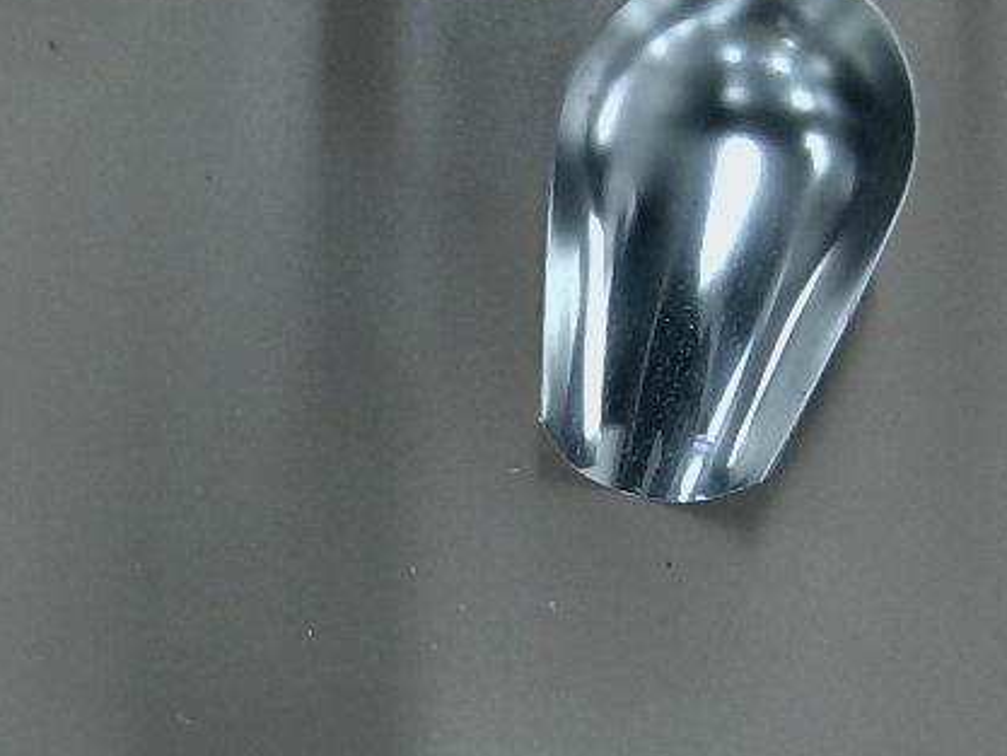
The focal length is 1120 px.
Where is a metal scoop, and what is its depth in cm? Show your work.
Pixel: (735, 143)
Edges: (551, 210), (880, 250)
Size in pixels = sqrt((880 - 551)**2 + (250 - 210)**2) = 331 px
Real size ~ 9.2 cm
Depth = focal length * real size / size in pixels = 1120 * 9.2 / 331 = 31.1 cm
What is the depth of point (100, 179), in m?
0.350
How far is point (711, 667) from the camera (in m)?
0.343
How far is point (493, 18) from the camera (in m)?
0.347
